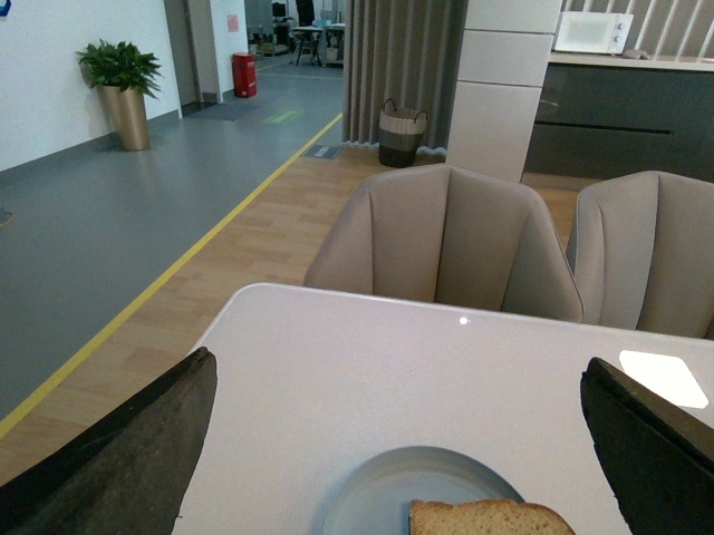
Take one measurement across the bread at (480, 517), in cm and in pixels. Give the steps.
Real size ≈ 13.5 cm
Edge pixels: (409, 517), (561, 517)
Size in the image = 561 - 409 = 152 px
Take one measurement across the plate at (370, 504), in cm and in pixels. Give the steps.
Real size ≈ 16.5 cm
Edge pixels: (327, 512), (487, 467)
Size in the image = √((487 - 327)² + (512 - 467)²) = 166 px
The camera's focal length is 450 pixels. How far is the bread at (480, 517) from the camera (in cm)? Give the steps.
Distance from the camera = focal length · real size / size in the image = 450 · 13.5 / 152 = 40.0 cm
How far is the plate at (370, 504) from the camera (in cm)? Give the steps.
Distance from the camera = focal length · real size / size in the image = 450 · 16.5 / 166 = 44.7 cm
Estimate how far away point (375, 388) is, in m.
0.58
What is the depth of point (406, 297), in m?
0.83
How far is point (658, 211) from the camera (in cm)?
78.4
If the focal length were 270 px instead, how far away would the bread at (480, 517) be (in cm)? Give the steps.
Distance from the camera = focal length · real size / size in the image = 270 · 13.5 / 152 = 24.0 cm
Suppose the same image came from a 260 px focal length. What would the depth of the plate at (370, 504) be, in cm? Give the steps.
Distance from the camera = focal length · real size / size in the image = 260 · 16.5 / 166 = 25.8 cm
